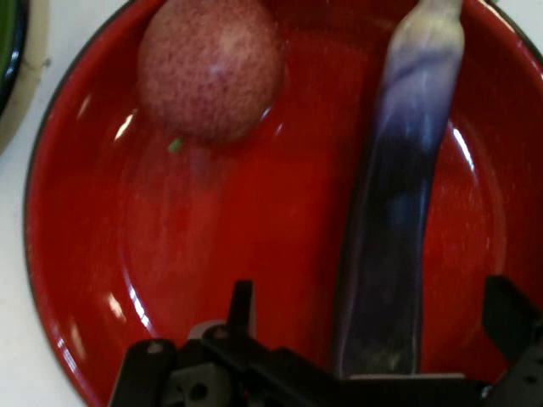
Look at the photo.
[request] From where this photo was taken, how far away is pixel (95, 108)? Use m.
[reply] 0.243 metres
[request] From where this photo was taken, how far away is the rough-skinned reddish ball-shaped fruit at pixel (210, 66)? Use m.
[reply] 0.197 metres
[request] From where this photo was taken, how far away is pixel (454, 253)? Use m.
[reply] 0.248 metres
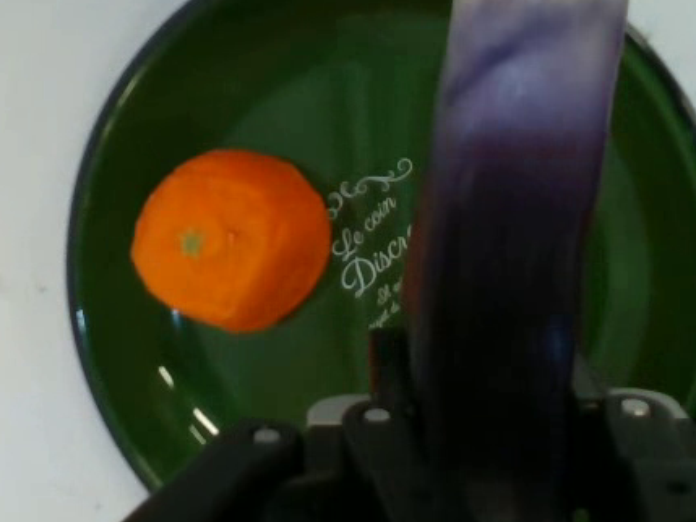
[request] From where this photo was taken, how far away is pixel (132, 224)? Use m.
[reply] 0.366 metres
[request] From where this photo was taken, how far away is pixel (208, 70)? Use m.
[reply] 0.363 metres
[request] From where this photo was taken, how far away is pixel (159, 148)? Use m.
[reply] 0.364 metres
